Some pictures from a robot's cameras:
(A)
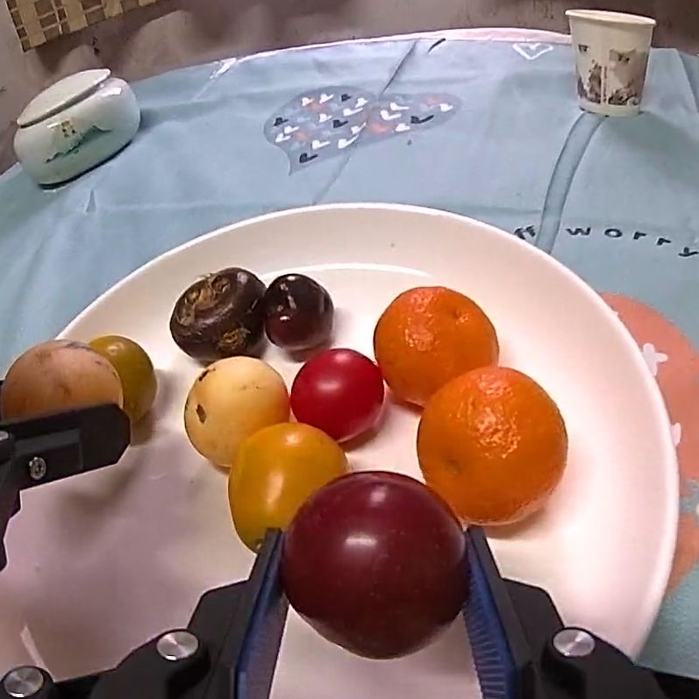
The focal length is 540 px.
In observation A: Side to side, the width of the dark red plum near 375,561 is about 38 mm.
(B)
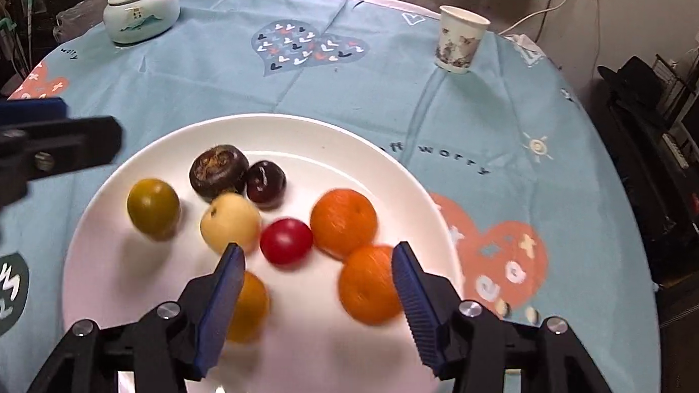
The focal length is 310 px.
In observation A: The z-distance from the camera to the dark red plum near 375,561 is 95 mm.
